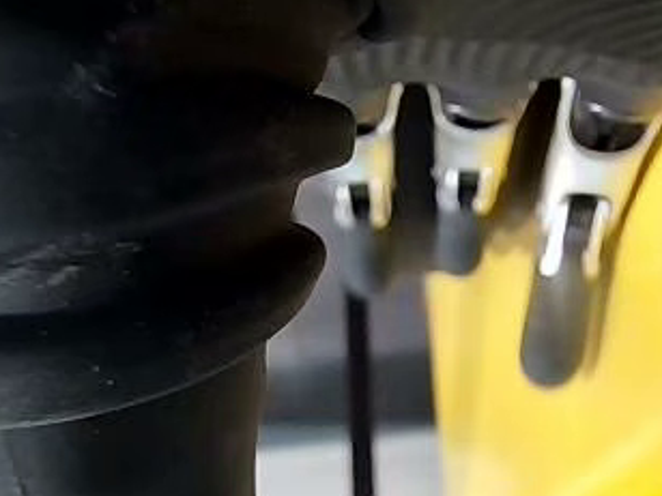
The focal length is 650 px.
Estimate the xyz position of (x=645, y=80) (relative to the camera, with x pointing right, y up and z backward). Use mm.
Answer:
(47, 25, -98)

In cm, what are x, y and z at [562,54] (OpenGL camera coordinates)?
(3.2, 2.6, -9.3)

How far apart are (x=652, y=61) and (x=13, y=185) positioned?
83 millimetres

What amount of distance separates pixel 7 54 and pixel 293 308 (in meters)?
0.032

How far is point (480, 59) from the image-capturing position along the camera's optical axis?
0.094 meters

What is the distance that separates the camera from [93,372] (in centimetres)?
5.6

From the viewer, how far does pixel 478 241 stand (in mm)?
165

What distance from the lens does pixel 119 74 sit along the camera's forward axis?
0.052 metres

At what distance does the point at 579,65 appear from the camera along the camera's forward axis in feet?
0.312

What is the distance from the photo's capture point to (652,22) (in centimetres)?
8.6

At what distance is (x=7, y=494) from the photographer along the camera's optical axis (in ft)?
0.203

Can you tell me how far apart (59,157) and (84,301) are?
0.012m

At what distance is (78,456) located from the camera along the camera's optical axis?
61mm

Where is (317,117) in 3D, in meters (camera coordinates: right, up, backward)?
(-0.001, 0.012, -0.065)

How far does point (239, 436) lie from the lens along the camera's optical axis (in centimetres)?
7.1

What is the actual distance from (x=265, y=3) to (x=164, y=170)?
0.056ft

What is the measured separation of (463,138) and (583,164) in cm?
3.0
